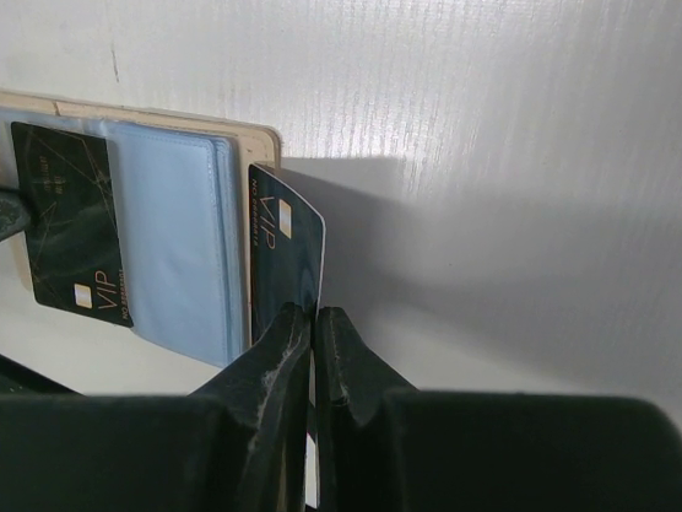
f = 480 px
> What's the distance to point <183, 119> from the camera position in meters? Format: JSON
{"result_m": 0.168}
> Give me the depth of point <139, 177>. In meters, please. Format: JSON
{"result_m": 0.177}
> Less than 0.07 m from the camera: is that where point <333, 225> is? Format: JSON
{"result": false}
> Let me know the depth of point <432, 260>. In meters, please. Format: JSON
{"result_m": 0.152}
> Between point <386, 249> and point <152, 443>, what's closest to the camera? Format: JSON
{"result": "point <152, 443>"}
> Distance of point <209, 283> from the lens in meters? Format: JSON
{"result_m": 0.185}
